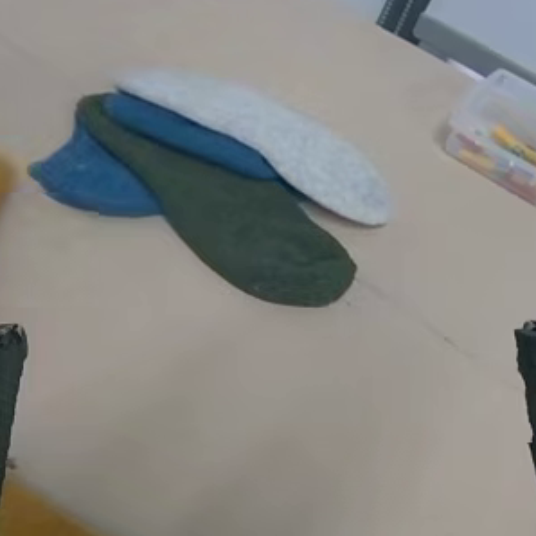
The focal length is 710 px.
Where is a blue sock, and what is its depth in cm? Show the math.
Pixel: (139, 116)
Endpoints: (105, 102), (273, 171)
Size in the image = √((273 - 105)² + (171 - 102)²) = 182 px
Real size ≈ 10.0 cm
Depth = focal length · real size / size in the image = 710 · 10.0 / 182 = 39.0 cm
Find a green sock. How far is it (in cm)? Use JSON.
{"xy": [240, 223], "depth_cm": 36.4}
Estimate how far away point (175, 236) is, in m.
0.354
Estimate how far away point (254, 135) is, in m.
0.393
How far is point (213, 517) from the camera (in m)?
0.243
